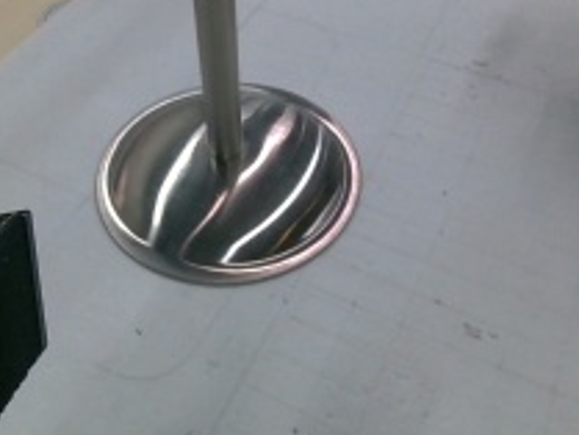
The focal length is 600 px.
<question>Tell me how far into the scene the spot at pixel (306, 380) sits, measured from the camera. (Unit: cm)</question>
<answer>Approximately 27.0 centimetres.</answer>
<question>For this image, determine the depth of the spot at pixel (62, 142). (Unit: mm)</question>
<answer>The spot at pixel (62, 142) sits about 355 millimetres away.</answer>
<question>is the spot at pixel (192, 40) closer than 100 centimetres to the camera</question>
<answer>yes</answer>
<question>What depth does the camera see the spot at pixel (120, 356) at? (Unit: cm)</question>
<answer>Approximately 27.5 centimetres.</answer>
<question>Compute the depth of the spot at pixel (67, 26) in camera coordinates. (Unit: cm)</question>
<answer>It's 42.3 centimetres away.</answer>
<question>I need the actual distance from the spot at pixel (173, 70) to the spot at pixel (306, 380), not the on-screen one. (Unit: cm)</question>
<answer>roughly 22.9 centimetres</answer>
